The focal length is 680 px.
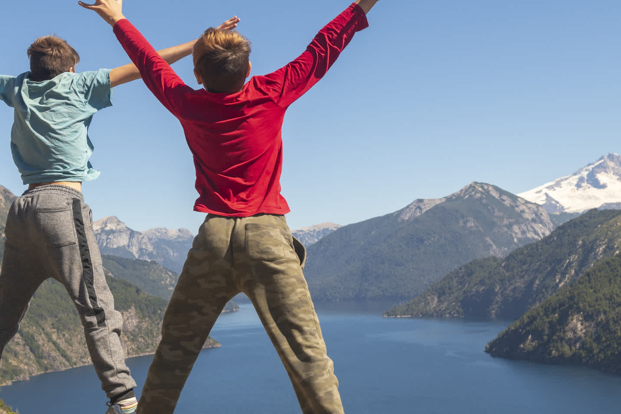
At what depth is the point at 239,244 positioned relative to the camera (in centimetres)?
495

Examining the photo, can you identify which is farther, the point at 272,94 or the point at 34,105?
the point at 34,105

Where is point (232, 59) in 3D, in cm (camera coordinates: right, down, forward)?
(-57, -109, 506)

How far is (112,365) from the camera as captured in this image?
6022 millimetres

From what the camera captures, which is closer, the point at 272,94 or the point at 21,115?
the point at 272,94

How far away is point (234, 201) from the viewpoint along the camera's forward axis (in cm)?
510

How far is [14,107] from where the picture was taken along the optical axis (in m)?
6.58

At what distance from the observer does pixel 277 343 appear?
16.4 feet

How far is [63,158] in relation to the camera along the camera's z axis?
6.41 m

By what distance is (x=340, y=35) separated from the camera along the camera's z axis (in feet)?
17.2

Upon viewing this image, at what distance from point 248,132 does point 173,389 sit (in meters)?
2.10

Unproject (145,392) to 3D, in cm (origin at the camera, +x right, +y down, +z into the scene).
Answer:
(-129, 145, 544)

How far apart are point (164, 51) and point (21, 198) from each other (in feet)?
6.01

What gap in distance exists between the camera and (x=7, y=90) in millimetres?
6687

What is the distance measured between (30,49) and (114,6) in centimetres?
106

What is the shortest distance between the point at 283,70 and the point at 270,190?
925mm

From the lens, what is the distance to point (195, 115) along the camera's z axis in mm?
5075

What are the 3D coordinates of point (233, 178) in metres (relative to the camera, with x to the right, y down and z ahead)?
(-0.57, -0.21, 5.09)

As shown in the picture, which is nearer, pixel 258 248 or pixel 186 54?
pixel 258 248

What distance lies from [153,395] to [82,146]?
251cm

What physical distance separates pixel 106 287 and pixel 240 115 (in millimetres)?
2238
